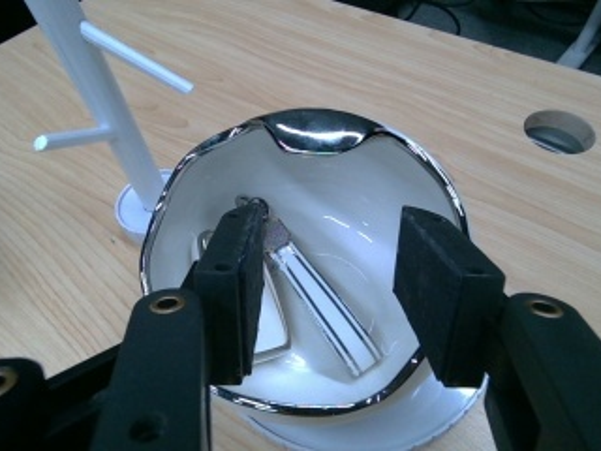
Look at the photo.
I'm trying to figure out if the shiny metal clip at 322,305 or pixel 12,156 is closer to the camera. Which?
the shiny metal clip at 322,305
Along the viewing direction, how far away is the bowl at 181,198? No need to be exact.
approx. 18 cm
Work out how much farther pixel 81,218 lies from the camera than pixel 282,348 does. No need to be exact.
approx. 10 cm
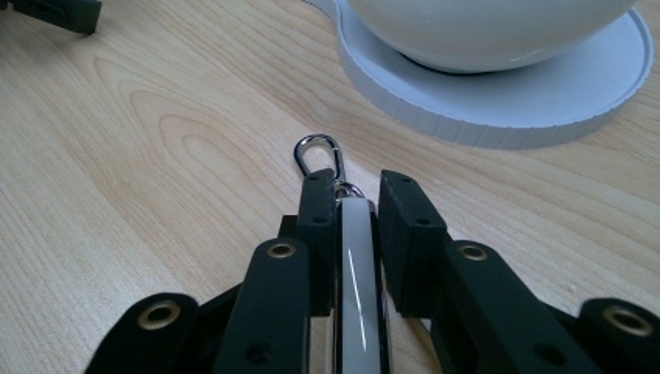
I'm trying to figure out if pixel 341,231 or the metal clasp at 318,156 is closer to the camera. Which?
pixel 341,231
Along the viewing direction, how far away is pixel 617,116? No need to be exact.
approx. 17 cm
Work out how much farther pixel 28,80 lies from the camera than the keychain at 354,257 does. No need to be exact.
approx. 11 cm
